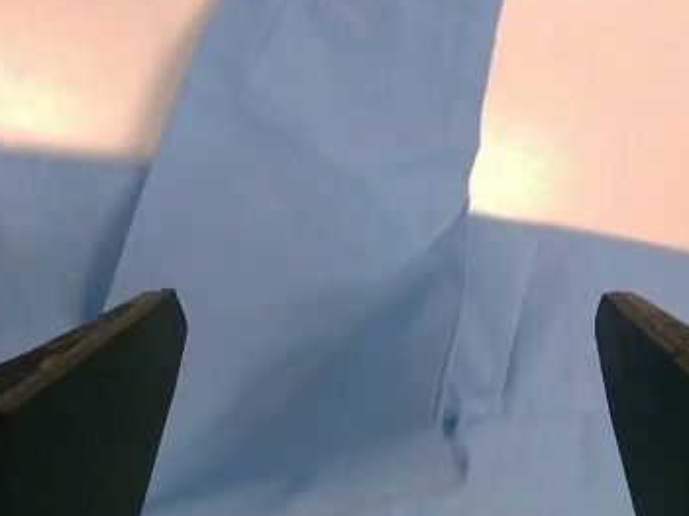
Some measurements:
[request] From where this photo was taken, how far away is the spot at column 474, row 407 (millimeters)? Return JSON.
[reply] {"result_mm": 378}
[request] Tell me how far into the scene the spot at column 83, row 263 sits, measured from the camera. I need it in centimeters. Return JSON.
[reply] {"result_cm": 31.6}
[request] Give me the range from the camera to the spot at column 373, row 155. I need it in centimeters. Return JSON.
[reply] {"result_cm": 34.8}
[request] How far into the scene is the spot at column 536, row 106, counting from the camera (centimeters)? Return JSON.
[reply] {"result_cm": 37.7}
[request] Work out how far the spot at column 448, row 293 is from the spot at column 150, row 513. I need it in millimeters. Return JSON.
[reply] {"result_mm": 162}
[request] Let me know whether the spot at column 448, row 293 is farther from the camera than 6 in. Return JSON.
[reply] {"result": true}
